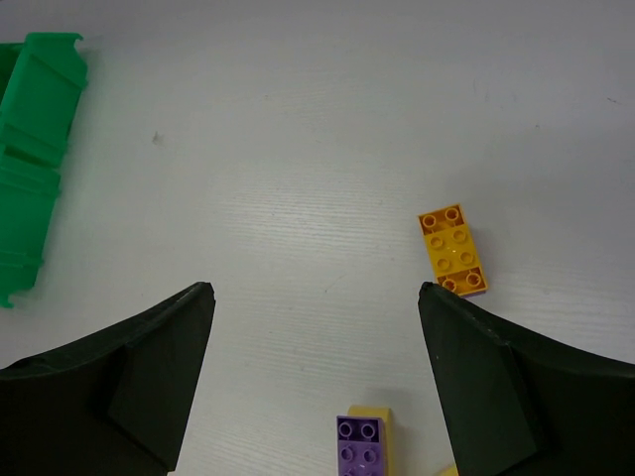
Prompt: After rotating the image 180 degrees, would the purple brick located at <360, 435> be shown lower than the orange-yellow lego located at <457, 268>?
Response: no

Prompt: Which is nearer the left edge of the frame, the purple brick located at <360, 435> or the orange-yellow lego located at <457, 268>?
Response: the purple brick

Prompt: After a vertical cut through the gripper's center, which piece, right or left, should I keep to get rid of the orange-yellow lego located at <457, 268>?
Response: left

